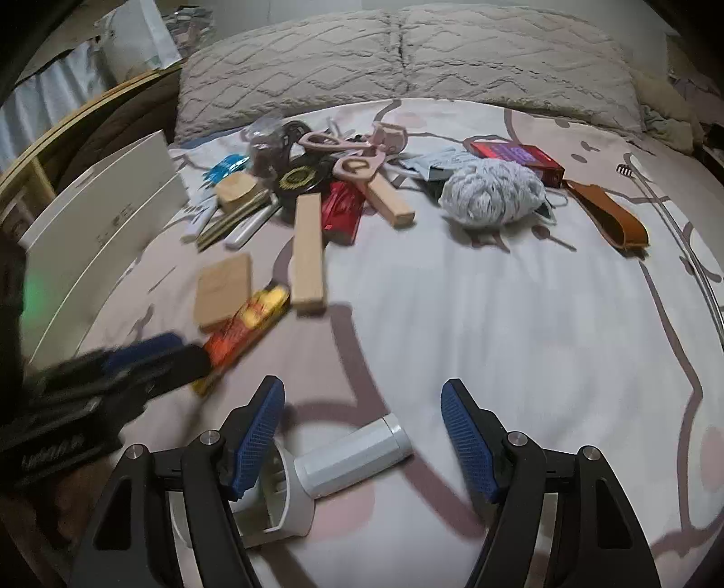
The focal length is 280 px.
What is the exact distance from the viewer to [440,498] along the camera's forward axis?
0.283 ft

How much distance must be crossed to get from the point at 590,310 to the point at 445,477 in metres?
0.12

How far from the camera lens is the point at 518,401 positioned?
0.10 metres

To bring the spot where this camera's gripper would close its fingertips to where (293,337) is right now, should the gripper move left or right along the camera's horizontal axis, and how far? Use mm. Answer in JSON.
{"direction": "left", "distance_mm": 38}

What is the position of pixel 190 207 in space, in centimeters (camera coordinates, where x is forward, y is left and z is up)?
(29.6, 22.6, 13.6)

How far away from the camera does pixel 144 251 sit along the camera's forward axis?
25.1 cm

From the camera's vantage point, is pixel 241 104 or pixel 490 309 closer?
pixel 490 309

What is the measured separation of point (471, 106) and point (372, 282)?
34.0 cm

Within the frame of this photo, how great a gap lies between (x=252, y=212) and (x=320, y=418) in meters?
0.19

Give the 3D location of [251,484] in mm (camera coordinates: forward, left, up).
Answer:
(71, 36, -55)

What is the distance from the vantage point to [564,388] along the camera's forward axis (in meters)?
0.10

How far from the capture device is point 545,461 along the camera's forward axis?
0.06 meters

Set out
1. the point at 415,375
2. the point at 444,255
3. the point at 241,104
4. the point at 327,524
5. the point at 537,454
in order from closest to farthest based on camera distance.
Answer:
the point at 537,454, the point at 327,524, the point at 415,375, the point at 444,255, the point at 241,104

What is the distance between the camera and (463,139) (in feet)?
0.92

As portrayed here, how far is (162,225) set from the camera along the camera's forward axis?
11.09 inches

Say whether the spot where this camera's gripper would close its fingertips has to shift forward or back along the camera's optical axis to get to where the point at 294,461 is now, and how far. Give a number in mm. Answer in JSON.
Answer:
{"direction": "back", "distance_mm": 35}

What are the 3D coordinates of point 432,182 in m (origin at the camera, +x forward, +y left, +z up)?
(0.201, -0.054, 0.103)

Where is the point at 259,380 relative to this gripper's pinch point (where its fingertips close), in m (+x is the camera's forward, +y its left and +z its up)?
(0.001, 0.053, 0.002)

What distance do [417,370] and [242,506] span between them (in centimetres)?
10.0

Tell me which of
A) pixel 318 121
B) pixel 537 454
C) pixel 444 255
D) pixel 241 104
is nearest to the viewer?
pixel 537 454

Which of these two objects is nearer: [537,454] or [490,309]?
[537,454]

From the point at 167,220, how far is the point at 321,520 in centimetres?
37.5

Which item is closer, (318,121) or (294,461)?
(294,461)

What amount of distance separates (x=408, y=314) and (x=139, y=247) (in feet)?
1.06

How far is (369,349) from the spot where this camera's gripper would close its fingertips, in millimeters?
19

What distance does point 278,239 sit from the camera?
202 mm

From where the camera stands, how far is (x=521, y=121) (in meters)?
0.28
